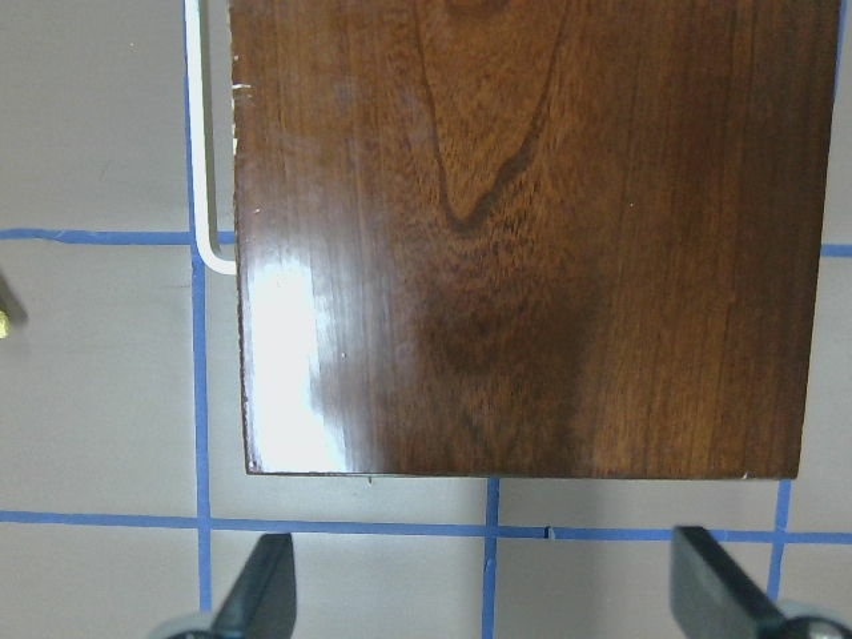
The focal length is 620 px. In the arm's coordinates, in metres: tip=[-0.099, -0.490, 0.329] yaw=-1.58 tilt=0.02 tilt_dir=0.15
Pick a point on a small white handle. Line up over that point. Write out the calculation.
Small white handle: at (193, 20)
Where the gripper would land: (459, 418)
Gap right in the picture ≈ -0.131 m
Gap up in the picture ≈ 0.199 m
Picture right, in the arm's axes = (cos(yaw), sin(yaw)) = (cos(-1.58), sin(-1.58)) = (-0.009, -1.000)
Picture up, in the arm's axes = (-sin(yaw), cos(yaw)) = (1.000, -0.009)
Move = gap right * picture right + gap up * picture up = -0.131 * (-0.009, -1.000) + 0.199 * (1.000, -0.009) = (0.200, 0.129) m
Goal = tip + move = (-0.099, -0.490) + (0.200, 0.129) = (0.101, -0.361) m
Length of the move = sqrt(0.200^2 + 0.129^2) = 0.238 m
Already lined up (within 0.02 m)? 0.238 >= 0.02, so no
